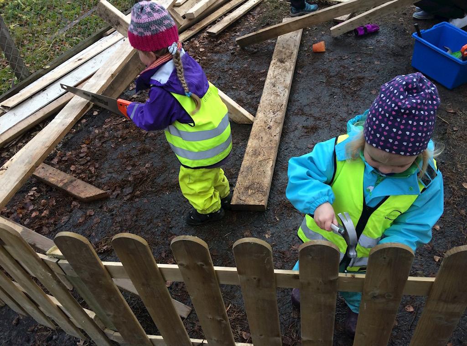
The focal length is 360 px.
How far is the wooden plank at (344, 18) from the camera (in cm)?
613.7
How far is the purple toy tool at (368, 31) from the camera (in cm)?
569.1
